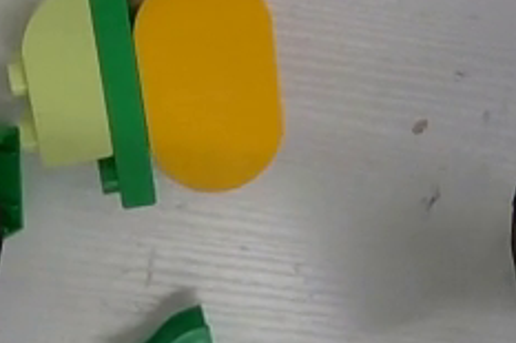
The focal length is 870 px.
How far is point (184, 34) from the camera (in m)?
0.233
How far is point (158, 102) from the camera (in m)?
0.236
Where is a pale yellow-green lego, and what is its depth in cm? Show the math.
Position in the image: (58, 65)
Edge pixels: (42, 2), (70, 165)
Size in pixels = sqrt((70 - 42)^2 + (165 - 2)^2) = 165 px
Physical size ≈ 4.4 cm
Depth = focal length * physical size / size in pixels = 870 * 4.4 / 165 = 23.2 cm
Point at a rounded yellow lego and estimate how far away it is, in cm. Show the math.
Position in the image: (204, 45)
Edge pixels: (142, 84), (276, 68)
Size in pixels = sqrt((276 - 142)^2 + (84 - 68)^2) = 135 px
Physical size ≈ 3.7 cm
Depth = focal length * physical size / size in pixels = 870 * 3.7 / 135 = 23.8 cm
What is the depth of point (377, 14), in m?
0.280
